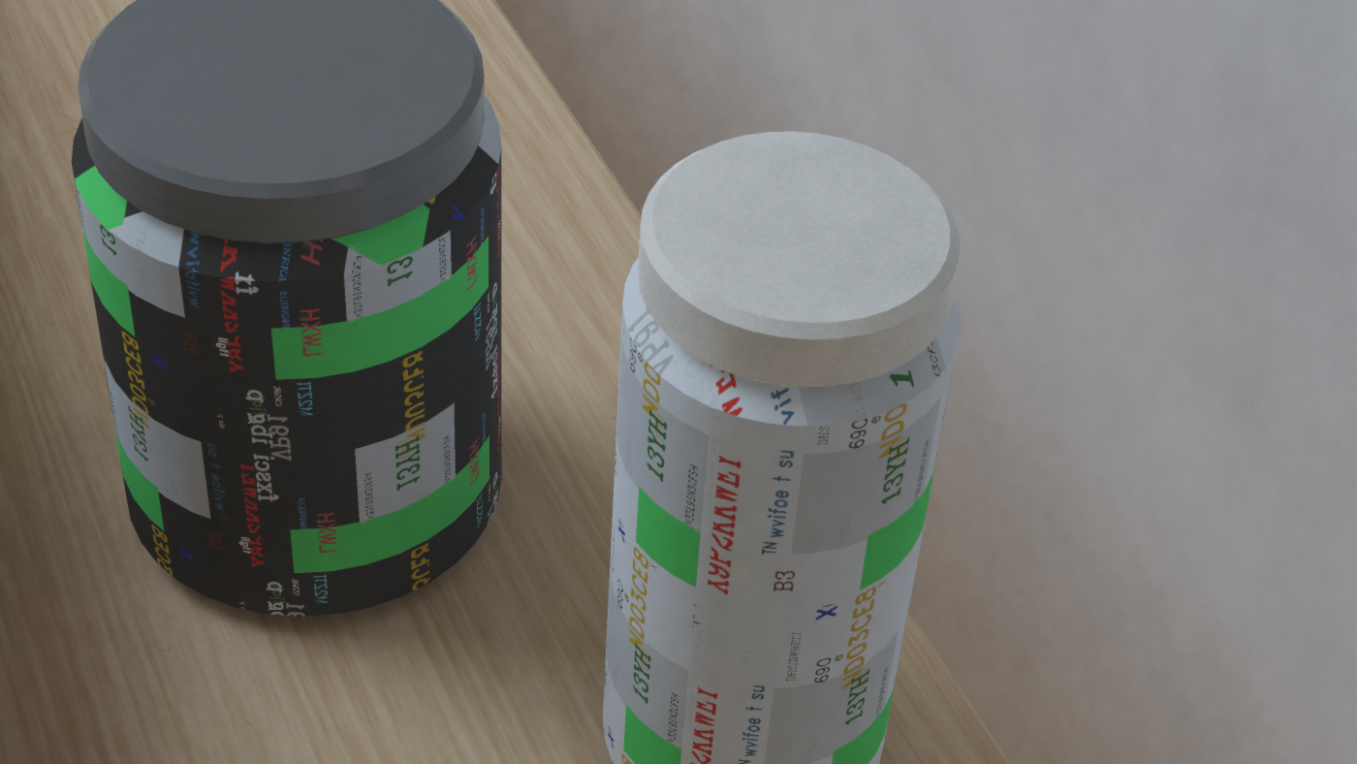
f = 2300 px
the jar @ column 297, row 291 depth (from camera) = 451 millimetres.
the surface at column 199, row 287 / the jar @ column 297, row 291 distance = 19 millimetres.
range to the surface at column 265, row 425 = 475 millimetres.
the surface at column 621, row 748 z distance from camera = 483 millimetres.
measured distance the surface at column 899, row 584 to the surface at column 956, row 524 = 485 millimetres.
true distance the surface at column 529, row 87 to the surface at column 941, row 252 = 296 millimetres.
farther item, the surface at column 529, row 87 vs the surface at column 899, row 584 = The surface at column 529, row 87.
